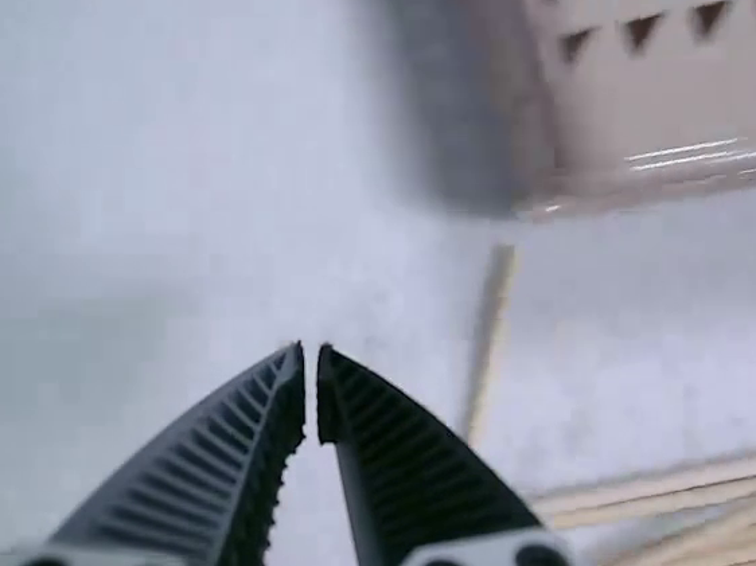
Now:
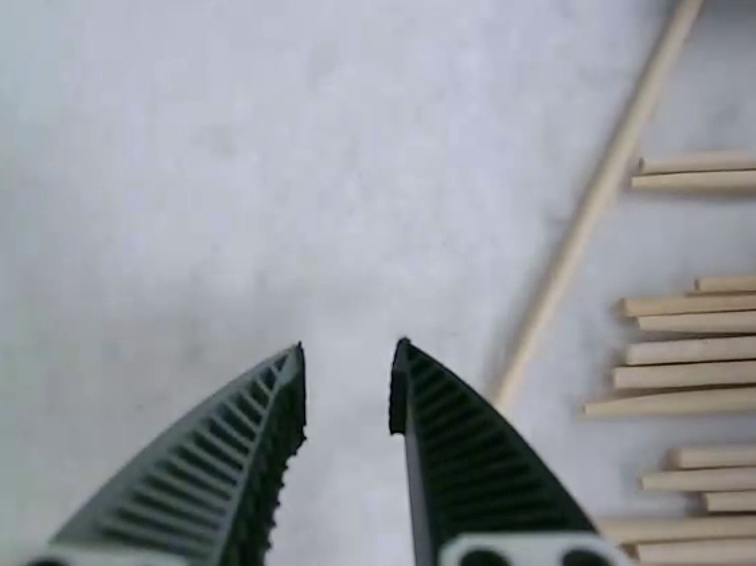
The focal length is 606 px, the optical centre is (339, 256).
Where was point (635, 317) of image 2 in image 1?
out of view
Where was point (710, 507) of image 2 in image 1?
out of view
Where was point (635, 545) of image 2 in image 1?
out of view
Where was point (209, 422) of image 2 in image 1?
on the gripper
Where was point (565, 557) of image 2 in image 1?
on the gripper
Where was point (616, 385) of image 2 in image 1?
out of view
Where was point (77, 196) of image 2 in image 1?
out of view
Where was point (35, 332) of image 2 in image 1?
out of view
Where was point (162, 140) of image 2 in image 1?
out of view
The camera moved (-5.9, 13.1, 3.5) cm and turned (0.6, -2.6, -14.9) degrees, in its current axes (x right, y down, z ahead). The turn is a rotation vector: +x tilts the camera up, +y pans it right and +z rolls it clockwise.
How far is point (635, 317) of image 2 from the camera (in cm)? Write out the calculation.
Same point in image 1: out of view, so can't triangulate
Estimated depth ≈ 16.2 cm
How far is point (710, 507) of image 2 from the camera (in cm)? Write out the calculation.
Same point in image 1: out of view, so can't triangulate
Estimated depth ≈ 15.3 cm
